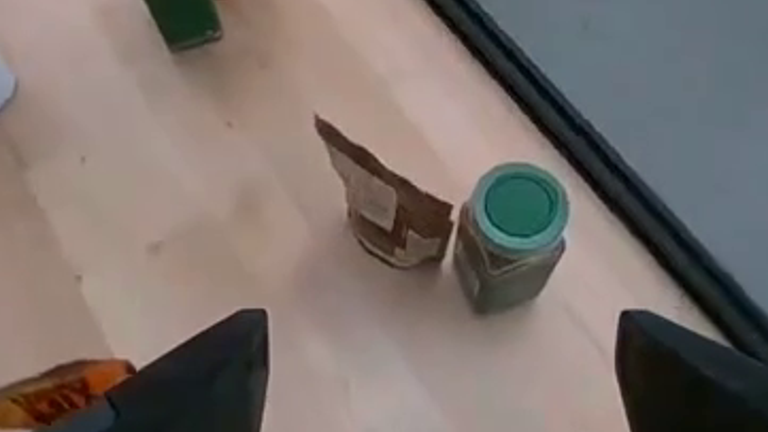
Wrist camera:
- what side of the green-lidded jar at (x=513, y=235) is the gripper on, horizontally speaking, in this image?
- left
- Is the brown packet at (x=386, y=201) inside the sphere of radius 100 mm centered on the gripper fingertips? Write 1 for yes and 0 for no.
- 0
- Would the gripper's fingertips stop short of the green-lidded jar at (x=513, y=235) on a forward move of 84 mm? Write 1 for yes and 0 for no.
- 1
